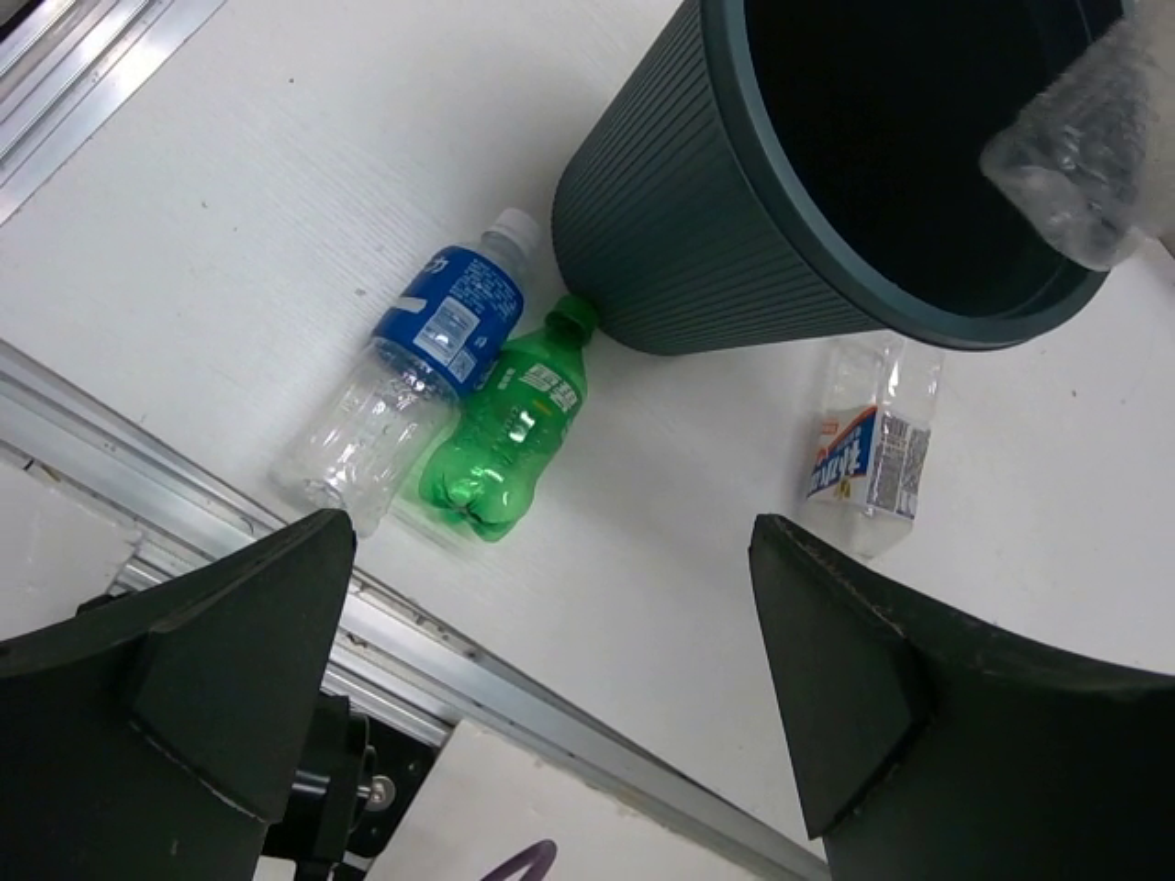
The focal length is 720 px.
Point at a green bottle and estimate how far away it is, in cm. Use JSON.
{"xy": [483, 472], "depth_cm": 39.3}
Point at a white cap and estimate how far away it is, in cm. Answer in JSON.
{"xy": [516, 224], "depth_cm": 42.3}
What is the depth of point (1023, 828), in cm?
6.3
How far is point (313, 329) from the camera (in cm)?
41.6
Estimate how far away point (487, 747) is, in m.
0.442
